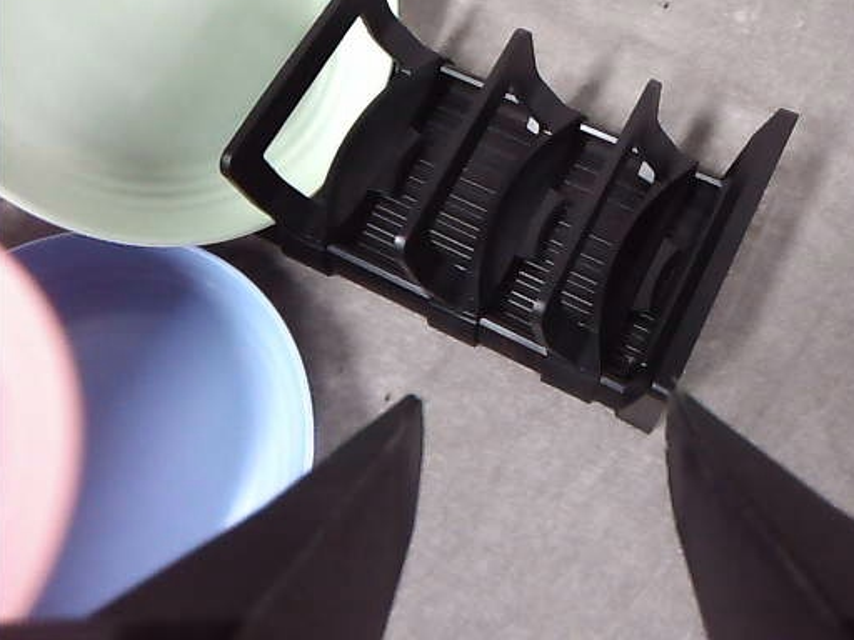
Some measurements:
Input: Is the blue plate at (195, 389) to the gripper's left or to its right?
1: left
2: right
Output: 1
Input: With 200 mm more along my pointing direction, would I still be short of the blue plate?
1: No
2: Yes
Output: 1
